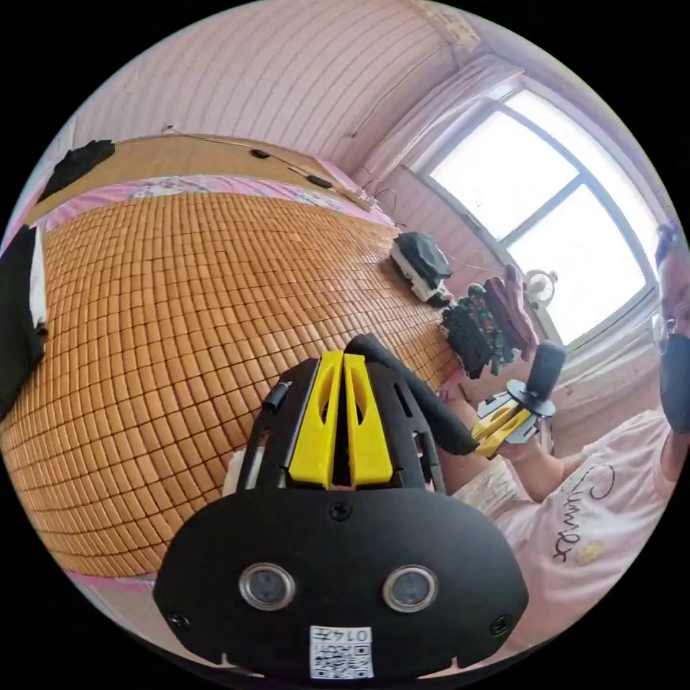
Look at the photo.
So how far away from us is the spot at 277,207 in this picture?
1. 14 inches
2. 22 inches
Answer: 2. 22 inches
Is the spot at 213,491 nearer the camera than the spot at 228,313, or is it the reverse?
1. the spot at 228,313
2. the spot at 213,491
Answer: 2. the spot at 213,491
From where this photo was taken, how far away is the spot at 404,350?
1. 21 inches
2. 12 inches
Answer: 1. 21 inches
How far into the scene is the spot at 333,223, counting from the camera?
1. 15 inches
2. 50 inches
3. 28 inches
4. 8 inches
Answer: 3. 28 inches
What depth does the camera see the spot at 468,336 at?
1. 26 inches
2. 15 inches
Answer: 1. 26 inches
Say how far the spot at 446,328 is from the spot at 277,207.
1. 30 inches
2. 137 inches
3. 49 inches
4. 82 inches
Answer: 1. 30 inches
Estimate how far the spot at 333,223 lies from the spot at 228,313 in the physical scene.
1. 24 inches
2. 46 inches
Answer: 1. 24 inches
